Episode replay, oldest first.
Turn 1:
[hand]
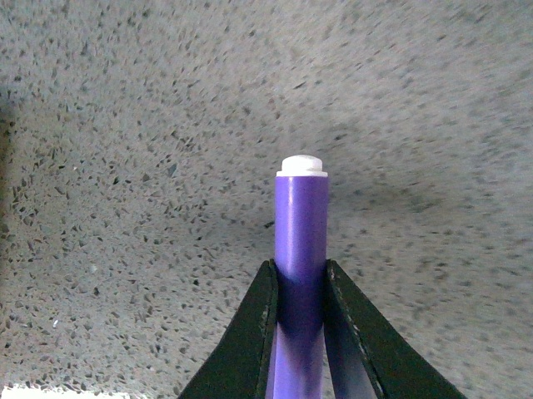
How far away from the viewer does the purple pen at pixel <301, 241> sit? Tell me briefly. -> It's 9.0cm away.
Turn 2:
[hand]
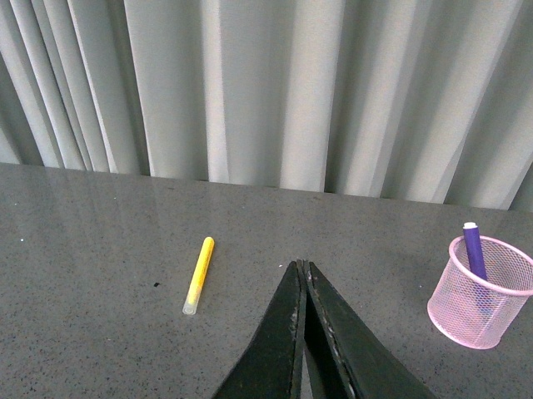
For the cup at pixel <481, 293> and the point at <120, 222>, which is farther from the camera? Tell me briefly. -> The more distant is the point at <120, 222>.
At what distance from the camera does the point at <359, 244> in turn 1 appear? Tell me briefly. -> Roughly 12.1cm.
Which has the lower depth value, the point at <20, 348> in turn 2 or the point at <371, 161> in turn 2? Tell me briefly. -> Pretty sure it's the point at <20, 348> in turn 2.
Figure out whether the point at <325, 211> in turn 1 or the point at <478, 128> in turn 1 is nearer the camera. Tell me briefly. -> The point at <325, 211> in turn 1 sits closer.
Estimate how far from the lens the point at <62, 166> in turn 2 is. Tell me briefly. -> It's about 69.1cm away.
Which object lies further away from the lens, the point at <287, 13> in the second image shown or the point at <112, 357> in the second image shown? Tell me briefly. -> Probably the point at <287, 13> in the second image shown.
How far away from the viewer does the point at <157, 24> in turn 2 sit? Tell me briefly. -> Approximately 51.2cm.
